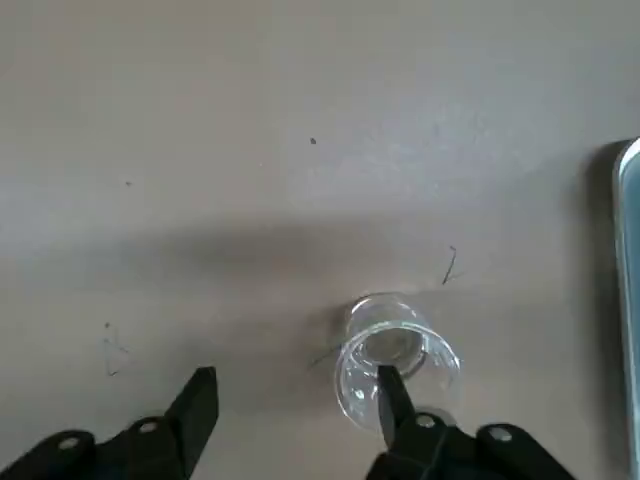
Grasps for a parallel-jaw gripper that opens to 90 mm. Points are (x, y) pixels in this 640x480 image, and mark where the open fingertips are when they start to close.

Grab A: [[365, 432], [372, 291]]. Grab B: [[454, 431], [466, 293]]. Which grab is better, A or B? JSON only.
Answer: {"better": "A", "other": "slips"}

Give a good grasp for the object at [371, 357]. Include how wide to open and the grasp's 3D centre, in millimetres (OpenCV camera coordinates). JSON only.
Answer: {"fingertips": [[349, 299], [401, 381]], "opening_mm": 51, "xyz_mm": [28, 52, 202]}

